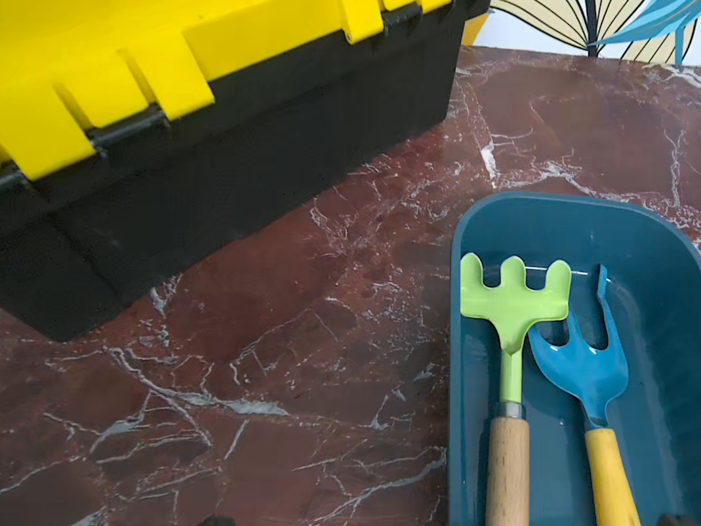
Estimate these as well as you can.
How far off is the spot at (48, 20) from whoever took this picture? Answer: ~192mm
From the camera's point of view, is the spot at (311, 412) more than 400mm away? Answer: No
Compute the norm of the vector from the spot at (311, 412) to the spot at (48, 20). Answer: ~205mm
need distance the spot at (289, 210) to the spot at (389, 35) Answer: ~142mm
